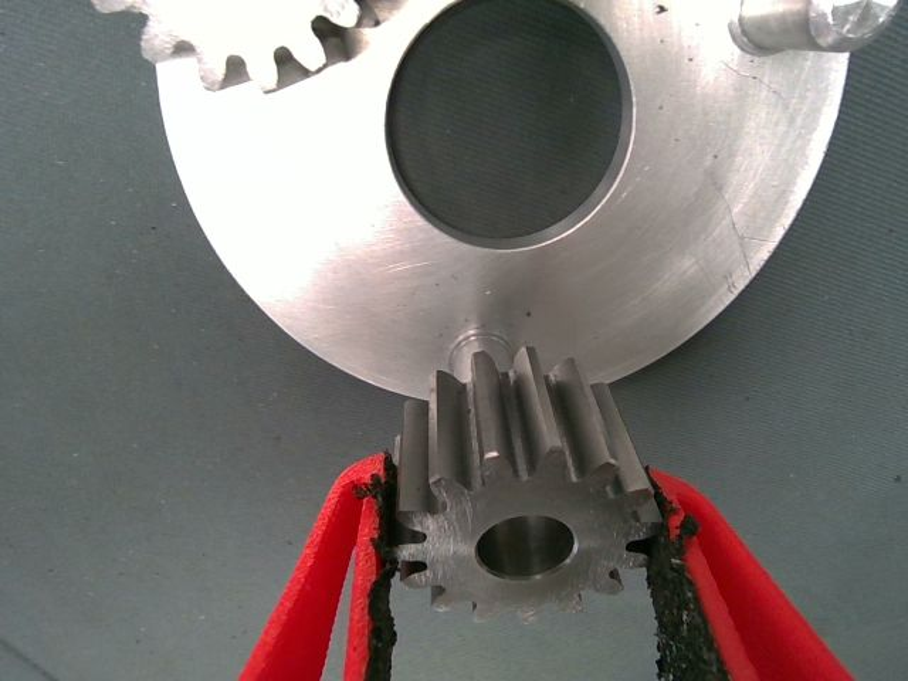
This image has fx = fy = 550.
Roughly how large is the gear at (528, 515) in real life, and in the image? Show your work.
Physical span ~ 4.5 cm
Opposite edges: (526, 349), (530, 617)
Apparent span = sqrt((530 - 526)**2 + (617 - 349)**2) = 268 px
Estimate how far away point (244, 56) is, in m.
0.081
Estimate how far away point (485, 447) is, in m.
0.076
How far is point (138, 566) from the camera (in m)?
0.177
